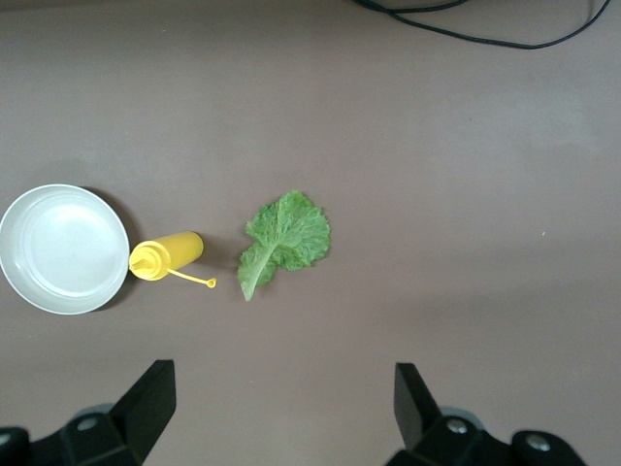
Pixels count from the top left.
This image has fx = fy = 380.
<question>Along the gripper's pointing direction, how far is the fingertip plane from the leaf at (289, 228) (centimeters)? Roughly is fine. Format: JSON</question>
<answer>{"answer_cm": 40}</answer>
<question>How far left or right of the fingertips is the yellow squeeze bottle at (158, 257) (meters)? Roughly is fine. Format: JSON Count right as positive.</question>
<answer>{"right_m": -0.17}</answer>
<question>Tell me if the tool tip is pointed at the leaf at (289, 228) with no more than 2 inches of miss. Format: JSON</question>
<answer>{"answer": true}</answer>
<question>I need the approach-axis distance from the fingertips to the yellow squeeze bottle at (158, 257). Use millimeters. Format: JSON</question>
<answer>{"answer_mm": 273}</answer>
